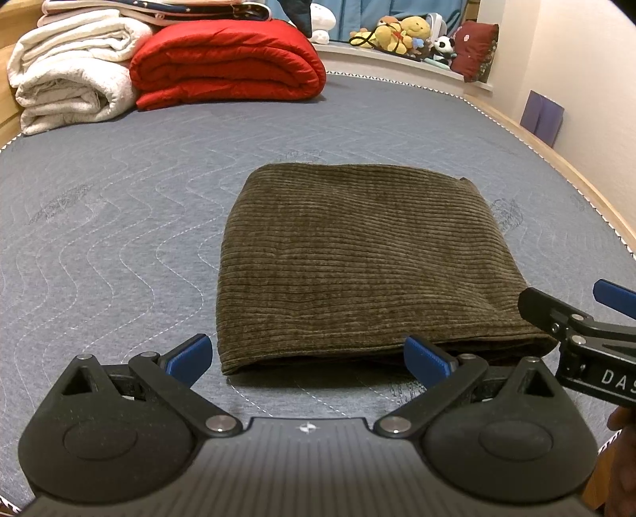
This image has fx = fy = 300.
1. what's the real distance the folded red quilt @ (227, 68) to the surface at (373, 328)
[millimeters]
789mm
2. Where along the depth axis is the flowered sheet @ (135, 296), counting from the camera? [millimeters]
I can't see the flowered sheet here.
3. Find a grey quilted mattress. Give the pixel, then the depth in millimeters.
(99, 247), 323mm
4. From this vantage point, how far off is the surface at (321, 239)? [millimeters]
275mm
